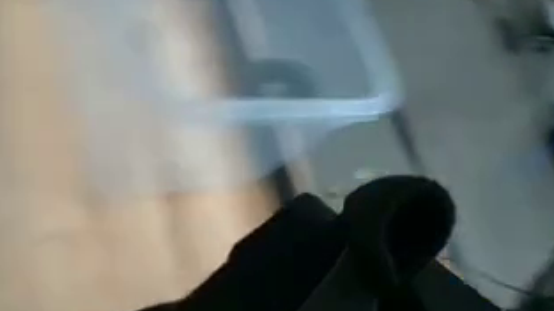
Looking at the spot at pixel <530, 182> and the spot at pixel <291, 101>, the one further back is the spot at pixel <530, 182>.
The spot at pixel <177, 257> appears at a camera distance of 0.4 m.
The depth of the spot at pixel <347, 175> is 1.7 m.
